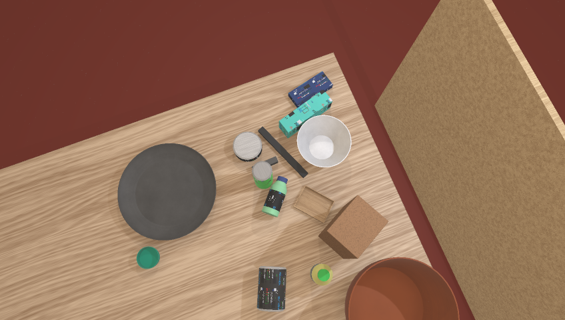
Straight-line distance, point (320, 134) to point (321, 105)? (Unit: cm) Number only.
8.6
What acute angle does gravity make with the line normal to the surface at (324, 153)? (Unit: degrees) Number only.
0
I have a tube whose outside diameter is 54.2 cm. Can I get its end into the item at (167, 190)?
No.
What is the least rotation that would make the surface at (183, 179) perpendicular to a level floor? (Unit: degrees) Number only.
90
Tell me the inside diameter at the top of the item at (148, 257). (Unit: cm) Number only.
5.8
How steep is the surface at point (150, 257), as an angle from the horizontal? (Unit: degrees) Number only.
0
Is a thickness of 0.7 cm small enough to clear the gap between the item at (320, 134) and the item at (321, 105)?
Yes.
